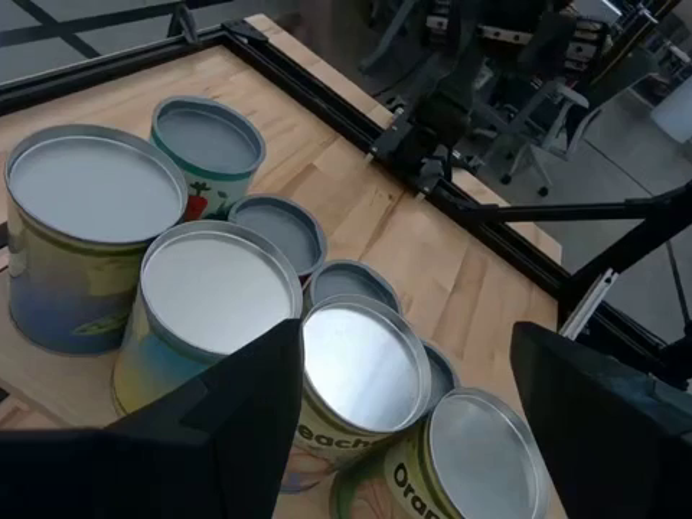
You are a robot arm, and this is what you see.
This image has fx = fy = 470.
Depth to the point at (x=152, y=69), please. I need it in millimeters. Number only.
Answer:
664
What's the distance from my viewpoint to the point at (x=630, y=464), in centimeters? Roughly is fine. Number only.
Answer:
6
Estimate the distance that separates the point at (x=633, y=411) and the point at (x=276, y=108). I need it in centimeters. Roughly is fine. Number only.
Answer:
75
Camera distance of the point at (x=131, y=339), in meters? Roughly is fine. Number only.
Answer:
0.21
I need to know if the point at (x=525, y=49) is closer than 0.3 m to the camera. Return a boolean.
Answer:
false
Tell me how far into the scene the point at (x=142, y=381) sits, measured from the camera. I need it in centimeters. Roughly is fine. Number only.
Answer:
21
